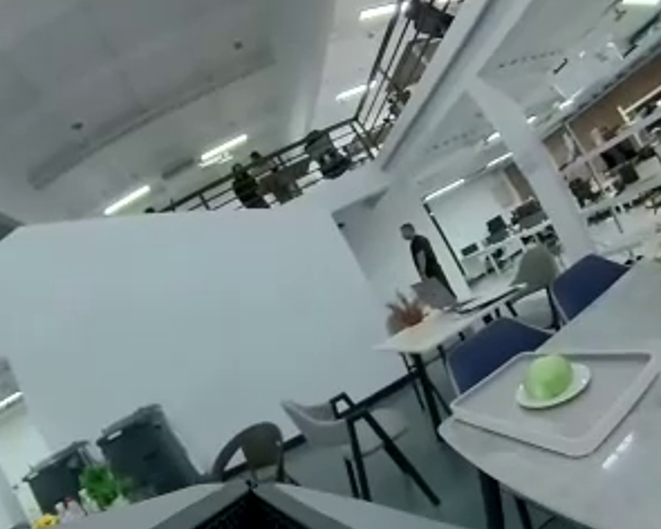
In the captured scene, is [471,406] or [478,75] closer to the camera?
[471,406]

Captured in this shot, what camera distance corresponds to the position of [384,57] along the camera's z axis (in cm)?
455.0

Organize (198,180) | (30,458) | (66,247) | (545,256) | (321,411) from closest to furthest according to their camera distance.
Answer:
1. (321,411)
2. (545,256)
3. (66,247)
4. (30,458)
5. (198,180)

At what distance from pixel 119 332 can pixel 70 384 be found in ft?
2.508

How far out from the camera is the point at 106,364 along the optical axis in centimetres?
266.9

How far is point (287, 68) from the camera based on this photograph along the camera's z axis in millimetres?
6364

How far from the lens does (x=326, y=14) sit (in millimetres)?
4687

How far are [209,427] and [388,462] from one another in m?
1.725

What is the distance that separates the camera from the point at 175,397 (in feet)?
9.042

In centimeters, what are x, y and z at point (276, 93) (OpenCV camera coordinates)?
(-104.3, -379.1, 713.9)

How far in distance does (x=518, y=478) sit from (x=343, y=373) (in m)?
2.927

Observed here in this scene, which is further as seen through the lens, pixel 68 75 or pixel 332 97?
pixel 332 97

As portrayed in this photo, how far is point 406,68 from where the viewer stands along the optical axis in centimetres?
441.6

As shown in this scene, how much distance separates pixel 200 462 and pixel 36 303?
241.5 centimetres

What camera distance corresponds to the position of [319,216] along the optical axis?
3.604 meters

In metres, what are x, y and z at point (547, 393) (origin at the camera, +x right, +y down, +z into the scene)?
(0.405, 0.215, 0.560)

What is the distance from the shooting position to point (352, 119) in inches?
227.82

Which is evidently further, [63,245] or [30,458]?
[30,458]

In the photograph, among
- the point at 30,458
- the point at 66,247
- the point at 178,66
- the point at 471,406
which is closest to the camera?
the point at 471,406

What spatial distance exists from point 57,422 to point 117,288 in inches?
61.20

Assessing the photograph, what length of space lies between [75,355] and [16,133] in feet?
14.117

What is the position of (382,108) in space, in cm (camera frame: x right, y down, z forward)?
(81.4, -231.3, 502.8)

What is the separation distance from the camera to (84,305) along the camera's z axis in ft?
9.056
